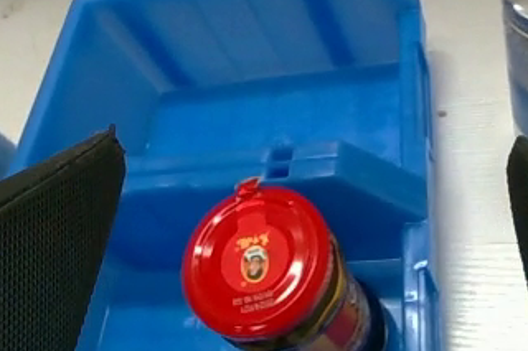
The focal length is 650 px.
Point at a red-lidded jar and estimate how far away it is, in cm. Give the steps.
Pixel: (268, 280)
Edges: (236, 345), (336, 244)
Span in the image = √((336 - 236)² + (345 - 244)²) = 142 px
Real span ≈ 5.6 cm
Distance = focal length × real span / span in the image = 650 × 5.6 / 142 = 25.6 cm
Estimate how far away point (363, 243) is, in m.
0.38
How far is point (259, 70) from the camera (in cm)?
50.1
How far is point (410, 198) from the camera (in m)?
0.34
